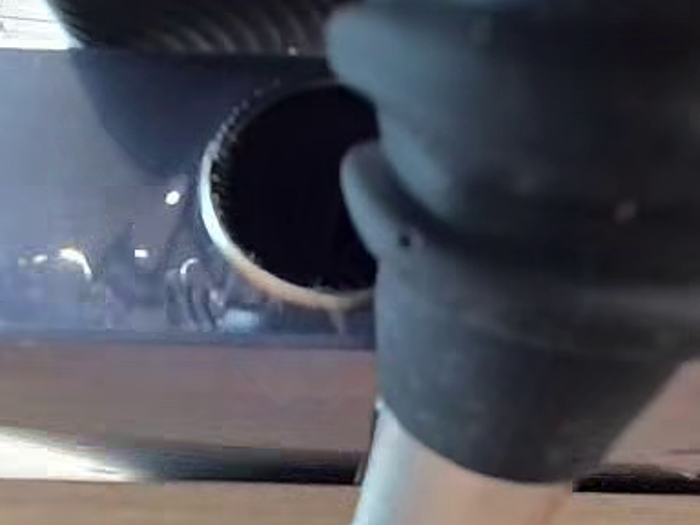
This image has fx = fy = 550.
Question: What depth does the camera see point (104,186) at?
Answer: about 71 mm

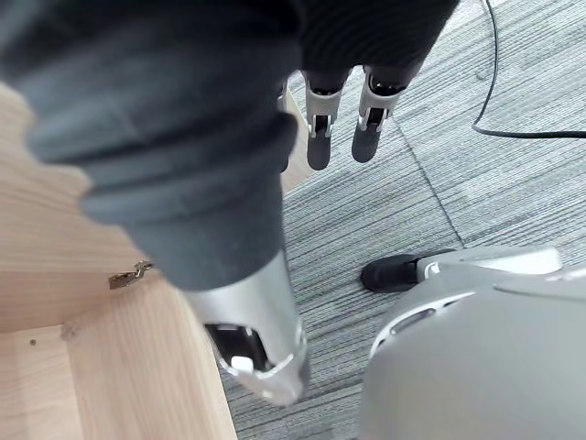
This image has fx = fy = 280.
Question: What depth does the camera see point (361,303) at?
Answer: about 569 mm

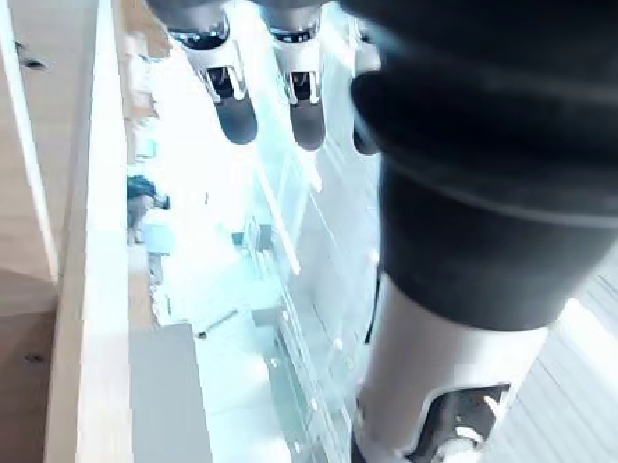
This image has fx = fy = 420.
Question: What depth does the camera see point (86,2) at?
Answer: about 766 mm

